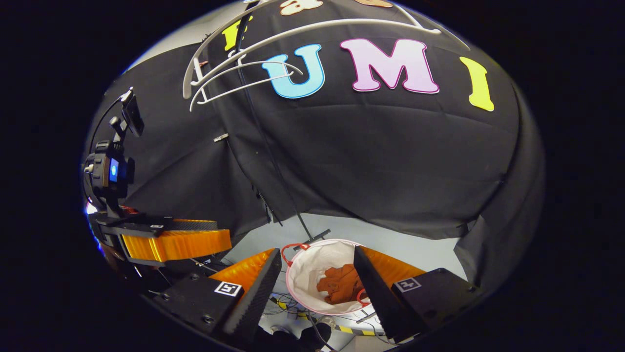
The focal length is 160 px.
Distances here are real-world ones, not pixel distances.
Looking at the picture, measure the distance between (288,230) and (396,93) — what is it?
126.7cm

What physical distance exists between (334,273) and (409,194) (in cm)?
64.6

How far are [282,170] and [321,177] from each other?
28.7cm

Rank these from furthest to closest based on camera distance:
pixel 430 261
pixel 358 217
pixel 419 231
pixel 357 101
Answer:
1. pixel 358 217
2. pixel 419 231
3. pixel 430 261
4. pixel 357 101

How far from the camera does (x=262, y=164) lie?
3.773 feet

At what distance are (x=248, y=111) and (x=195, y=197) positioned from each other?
2.378 ft

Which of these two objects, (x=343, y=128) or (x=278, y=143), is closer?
(x=343, y=128)

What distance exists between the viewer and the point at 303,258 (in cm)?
57.2

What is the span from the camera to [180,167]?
0.69 meters

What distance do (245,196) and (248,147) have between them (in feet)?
1.54

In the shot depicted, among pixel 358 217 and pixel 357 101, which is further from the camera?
pixel 358 217

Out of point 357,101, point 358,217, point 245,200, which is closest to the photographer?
point 357,101

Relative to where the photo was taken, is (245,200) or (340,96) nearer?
(340,96)

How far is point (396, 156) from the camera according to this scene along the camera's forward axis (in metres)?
0.64

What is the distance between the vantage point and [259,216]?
4.504 feet

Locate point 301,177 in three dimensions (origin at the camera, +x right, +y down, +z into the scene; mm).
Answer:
(-82, -22, 1018)

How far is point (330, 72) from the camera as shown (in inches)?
19.52

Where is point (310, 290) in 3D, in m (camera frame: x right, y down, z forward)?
(-0.014, 0.626, 0.596)

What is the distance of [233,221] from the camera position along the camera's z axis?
1.15 m

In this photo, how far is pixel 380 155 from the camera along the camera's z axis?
0.68 metres

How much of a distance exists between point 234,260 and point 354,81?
5.343ft

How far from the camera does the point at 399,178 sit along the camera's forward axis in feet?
2.32

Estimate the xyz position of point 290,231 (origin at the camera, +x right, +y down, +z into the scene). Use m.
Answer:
(-0.192, 0.475, 1.215)
